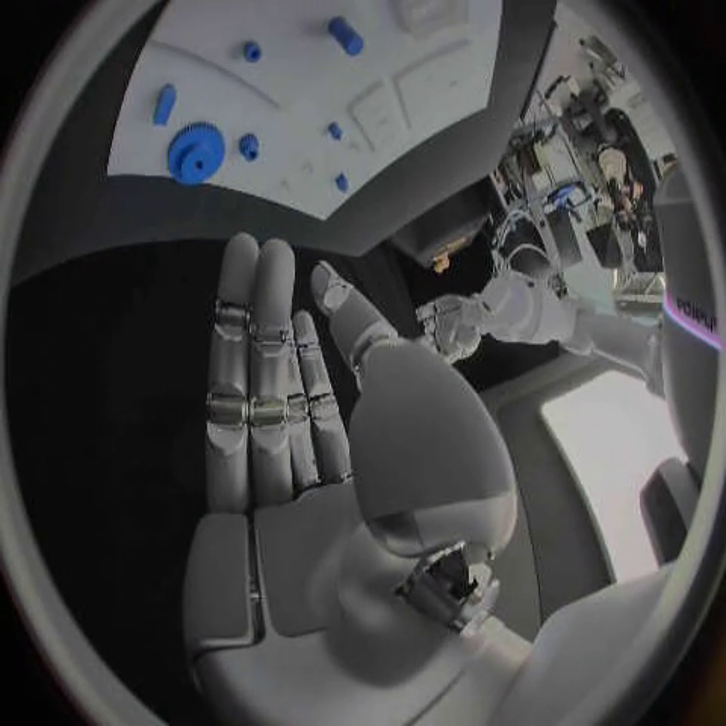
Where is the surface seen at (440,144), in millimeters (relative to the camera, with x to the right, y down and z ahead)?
(169, -354, 301)

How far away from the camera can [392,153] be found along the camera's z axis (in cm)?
28.7

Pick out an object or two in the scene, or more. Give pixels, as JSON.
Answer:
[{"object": "board", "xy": [394, 91]}, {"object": "disc", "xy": [194, 152]}]

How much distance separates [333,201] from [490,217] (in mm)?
1356

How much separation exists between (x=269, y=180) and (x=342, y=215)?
0.770ft

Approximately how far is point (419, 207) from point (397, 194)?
188mm

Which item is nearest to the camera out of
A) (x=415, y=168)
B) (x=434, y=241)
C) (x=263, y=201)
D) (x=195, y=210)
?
(x=195, y=210)

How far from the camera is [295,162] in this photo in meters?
0.221

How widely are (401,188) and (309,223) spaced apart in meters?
0.238

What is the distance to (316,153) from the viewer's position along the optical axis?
0.224 metres

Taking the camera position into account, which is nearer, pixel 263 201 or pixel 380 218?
pixel 263 201

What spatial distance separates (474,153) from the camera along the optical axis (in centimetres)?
35.8

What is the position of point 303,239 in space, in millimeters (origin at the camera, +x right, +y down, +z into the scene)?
(-129, -235, 442)

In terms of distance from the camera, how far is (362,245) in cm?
67.9

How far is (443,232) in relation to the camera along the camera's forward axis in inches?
48.98

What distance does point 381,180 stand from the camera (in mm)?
364

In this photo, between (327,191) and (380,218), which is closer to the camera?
(327,191)

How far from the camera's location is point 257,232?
31.8 cm
